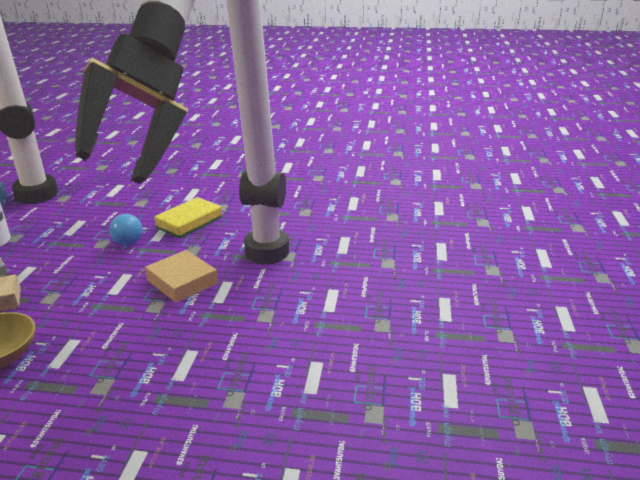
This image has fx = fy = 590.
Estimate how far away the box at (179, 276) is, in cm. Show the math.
Actual span ~ 8.9 cm
Edges: (156, 286), (208, 264)
Apparent span = sqrt((208 - 156)**2 + (286 - 264)**2) = 56 px
Depth = focal length * actual span / apparent span = 590 * 8.9 / 56 = 93.8 cm
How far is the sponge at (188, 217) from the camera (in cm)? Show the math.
Actual span ~ 11.8 cm
Edges: (161, 230), (217, 205)
Apparent span = sqrt((217 - 161)**2 + (230 - 205)**2) = 61 px
Depth = focal length * actual span / apparent span = 590 * 11.8 / 61 = 114.1 cm
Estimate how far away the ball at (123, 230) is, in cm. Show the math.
Actual span ~ 5.4 cm
Edges: (114, 240), (136, 218)
Apparent span = sqrt((136 - 114)**2 + (240 - 218)**2) = 31 px
Depth = focal length * actual span / apparent span = 590 * 5.4 / 31 = 102.8 cm
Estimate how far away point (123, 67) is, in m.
0.513
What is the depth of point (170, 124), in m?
0.531
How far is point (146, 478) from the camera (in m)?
0.626
